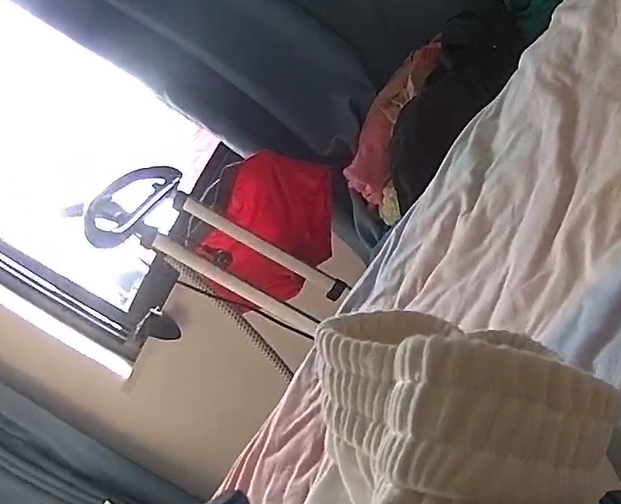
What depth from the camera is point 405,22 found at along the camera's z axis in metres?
1.59

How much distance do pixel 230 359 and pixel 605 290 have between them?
166.5cm

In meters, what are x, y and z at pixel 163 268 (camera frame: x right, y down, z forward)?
(-0.450, 0.040, 1.945)

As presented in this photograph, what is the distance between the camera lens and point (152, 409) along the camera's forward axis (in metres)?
1.97

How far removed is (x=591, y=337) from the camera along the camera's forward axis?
0.30 meters

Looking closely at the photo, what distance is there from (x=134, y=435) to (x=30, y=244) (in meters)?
0.71

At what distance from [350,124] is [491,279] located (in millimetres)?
1185

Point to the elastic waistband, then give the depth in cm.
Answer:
(465,399), 13.3 cm

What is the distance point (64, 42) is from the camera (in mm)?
1806

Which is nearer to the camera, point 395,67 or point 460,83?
point 460,83

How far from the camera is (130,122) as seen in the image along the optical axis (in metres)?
1.88

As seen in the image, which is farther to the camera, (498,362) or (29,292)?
(29,292)

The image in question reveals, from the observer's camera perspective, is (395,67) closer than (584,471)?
No

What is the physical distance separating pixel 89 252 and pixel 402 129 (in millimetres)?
1237

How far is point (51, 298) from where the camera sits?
6.606 feet

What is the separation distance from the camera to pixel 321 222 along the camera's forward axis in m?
1.47

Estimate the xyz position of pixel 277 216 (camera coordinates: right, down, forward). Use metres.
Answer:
(-0.075, -0.081, 1.444)

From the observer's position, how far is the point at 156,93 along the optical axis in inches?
64.86
